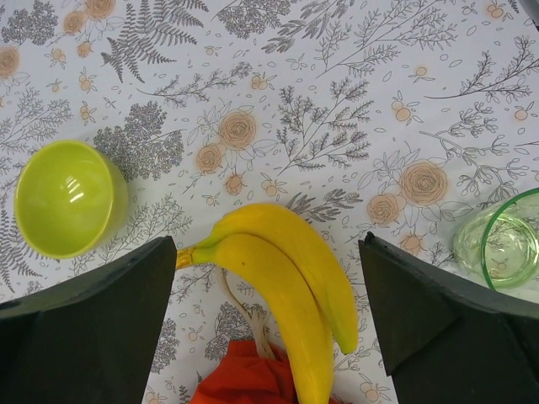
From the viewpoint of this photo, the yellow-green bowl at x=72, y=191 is 34.0 centimeters away.
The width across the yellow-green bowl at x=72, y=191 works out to 11.2 centimeters.
